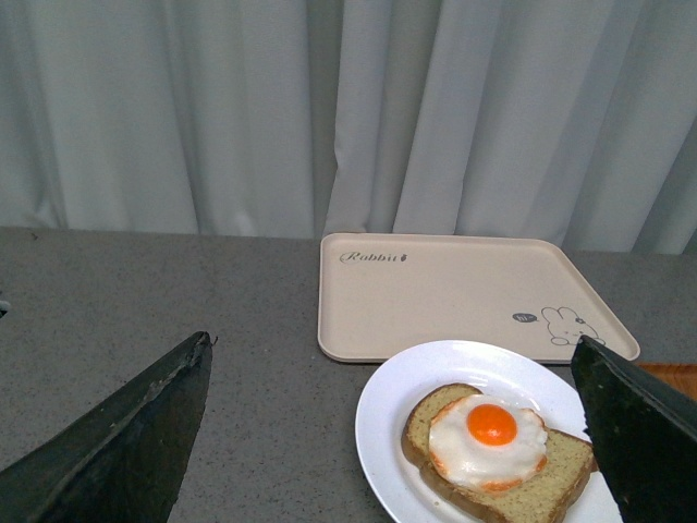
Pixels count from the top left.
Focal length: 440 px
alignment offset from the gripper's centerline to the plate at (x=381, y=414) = Right by 2.1 cm; down by 23.7 cm.
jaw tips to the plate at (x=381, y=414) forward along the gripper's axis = 19.3 cm.
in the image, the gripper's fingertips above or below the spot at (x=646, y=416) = Above.
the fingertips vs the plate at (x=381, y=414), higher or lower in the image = Higher.
